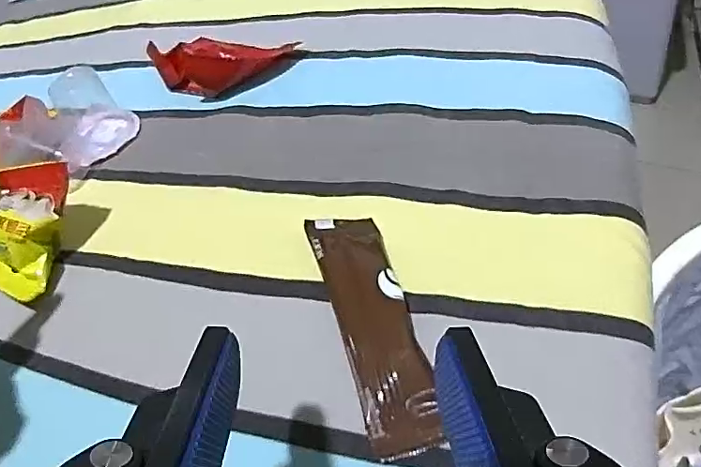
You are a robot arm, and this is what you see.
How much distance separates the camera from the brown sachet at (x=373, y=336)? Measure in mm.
175
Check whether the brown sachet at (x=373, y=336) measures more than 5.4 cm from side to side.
no
